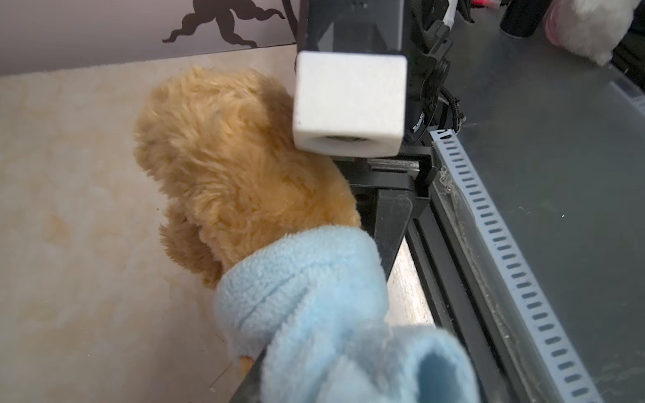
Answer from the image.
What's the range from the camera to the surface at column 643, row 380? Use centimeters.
25.9

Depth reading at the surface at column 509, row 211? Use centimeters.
35.4

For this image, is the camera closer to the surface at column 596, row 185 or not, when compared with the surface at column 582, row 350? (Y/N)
N

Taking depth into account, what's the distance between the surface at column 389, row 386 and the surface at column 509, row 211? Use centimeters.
37.6

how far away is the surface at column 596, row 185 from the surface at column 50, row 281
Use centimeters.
70.9

